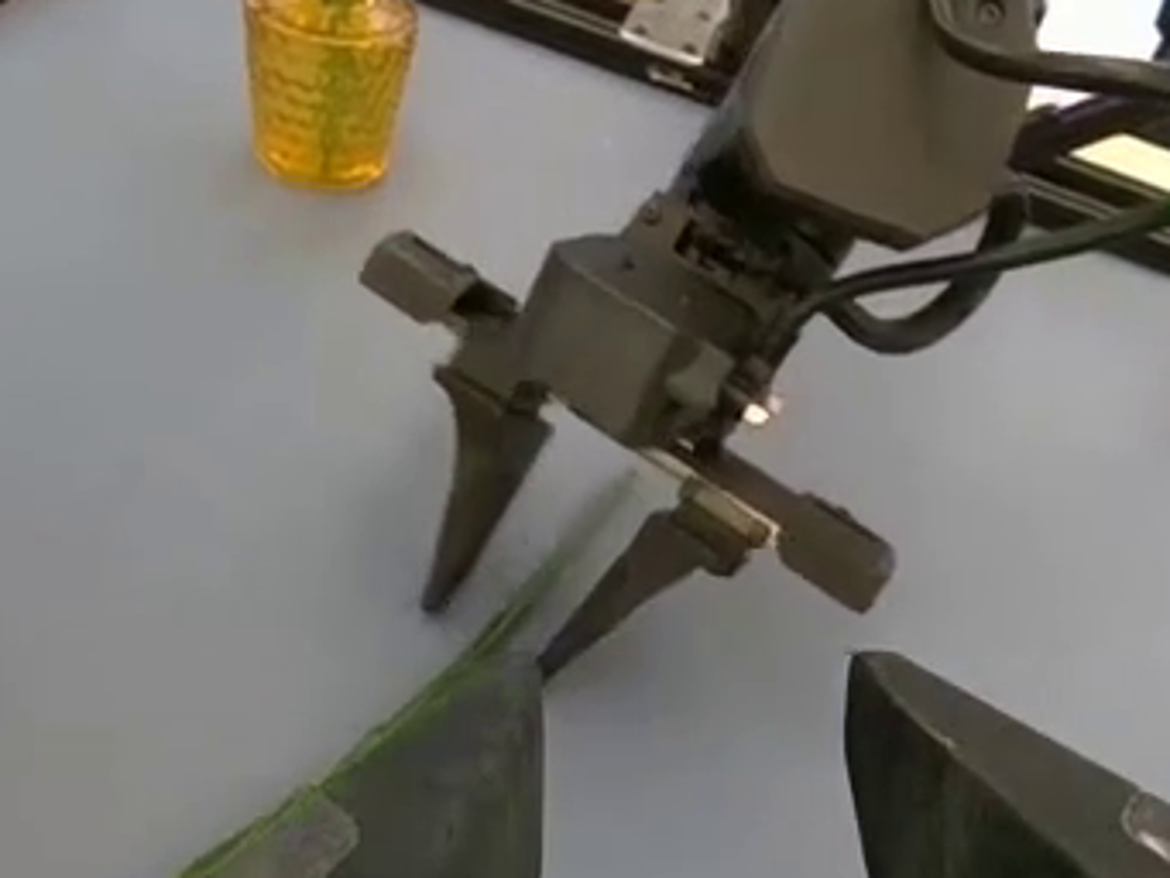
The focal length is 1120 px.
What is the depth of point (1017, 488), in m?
0.485
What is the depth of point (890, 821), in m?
0.093
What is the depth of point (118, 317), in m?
0.415
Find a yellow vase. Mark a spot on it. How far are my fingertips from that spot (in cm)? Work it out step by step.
Where the fingertips would meet: at (697, 709), depth ≈ 11.0 cm
Yellow vase: at (327, 8), depth ≈ 45.4 cm
Ahead = object depth - fingertip depth = 45.4 - 11.0 = 34.4 cm
Right of the fingertips ≈ -12.0 cm
Down from the fingertips ≈ -22.7 cm
Total distance = √(ahead² + right² + down²) = √(34.4² + (-12.0)² + (-22.7)²) = 42.9 cm
